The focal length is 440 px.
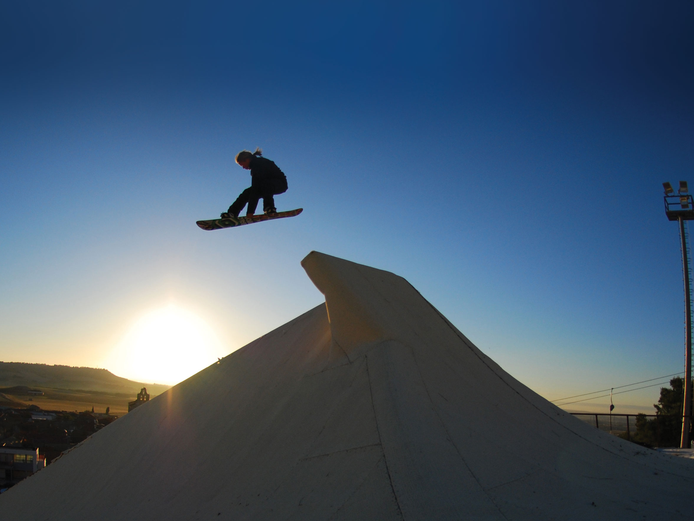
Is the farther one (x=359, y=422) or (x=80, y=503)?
(x=80, y=503)

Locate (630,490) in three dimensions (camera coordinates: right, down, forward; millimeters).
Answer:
(2229, 1811, 3409)

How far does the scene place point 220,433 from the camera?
4.80 m

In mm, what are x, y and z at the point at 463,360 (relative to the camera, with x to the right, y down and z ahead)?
(1382, 1186, 5143)

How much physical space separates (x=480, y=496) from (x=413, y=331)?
220 cm

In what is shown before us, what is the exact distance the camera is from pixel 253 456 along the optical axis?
387 centimetres

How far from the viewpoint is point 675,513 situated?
3018 millimetres

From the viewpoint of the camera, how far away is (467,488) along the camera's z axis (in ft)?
9.20

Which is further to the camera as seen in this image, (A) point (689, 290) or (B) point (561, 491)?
(A) point (689, 290)

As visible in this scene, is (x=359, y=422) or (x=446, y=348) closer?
(x=359, y=422)

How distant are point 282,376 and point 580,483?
3.24m

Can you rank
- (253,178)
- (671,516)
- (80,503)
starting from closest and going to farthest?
(671,516), (80,503), (253,178)

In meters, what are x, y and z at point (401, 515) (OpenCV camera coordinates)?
(0.31, 1.48, 2.51)

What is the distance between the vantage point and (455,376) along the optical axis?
4.49 metres

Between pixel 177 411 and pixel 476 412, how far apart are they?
4535mm

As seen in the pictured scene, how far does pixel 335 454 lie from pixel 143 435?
4532mm

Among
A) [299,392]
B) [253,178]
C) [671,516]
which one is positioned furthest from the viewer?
[253,178]

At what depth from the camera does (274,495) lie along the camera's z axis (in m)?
3.16

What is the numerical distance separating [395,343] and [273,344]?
2.98 metres

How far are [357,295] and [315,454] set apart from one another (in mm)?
1981

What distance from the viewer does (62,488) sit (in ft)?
21.0

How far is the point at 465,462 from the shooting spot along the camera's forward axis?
306cm

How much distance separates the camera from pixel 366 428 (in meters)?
3.25
